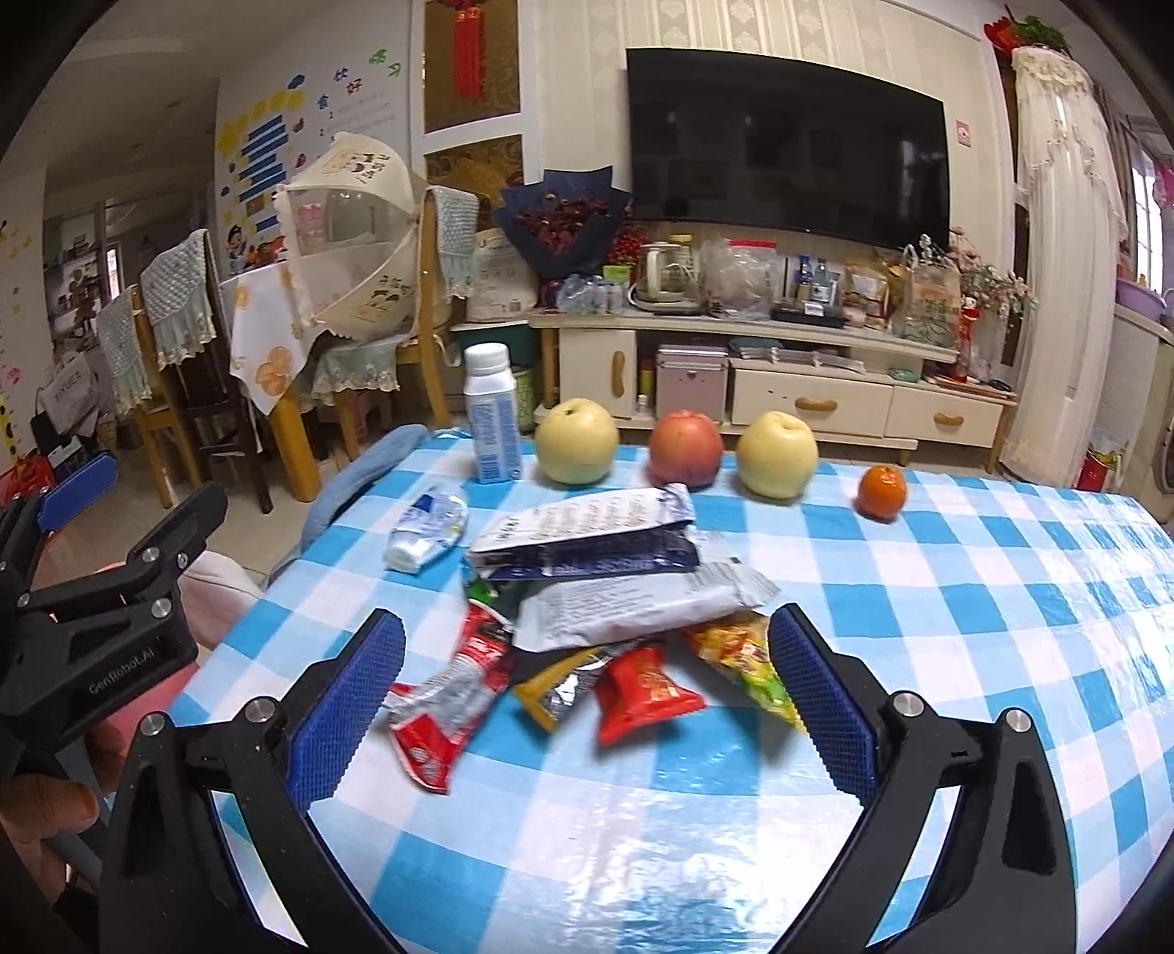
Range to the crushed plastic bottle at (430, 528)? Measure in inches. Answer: 13.9 inches
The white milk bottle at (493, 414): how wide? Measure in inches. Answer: 1.9 inches
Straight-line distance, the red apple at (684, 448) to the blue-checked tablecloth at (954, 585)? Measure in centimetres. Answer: 27.5 centimetres
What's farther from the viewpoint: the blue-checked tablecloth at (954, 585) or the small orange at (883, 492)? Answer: the small orange
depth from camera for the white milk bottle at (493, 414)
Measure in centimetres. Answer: 41.5 centimetres
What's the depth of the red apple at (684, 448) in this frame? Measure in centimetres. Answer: 40.1 centimetres
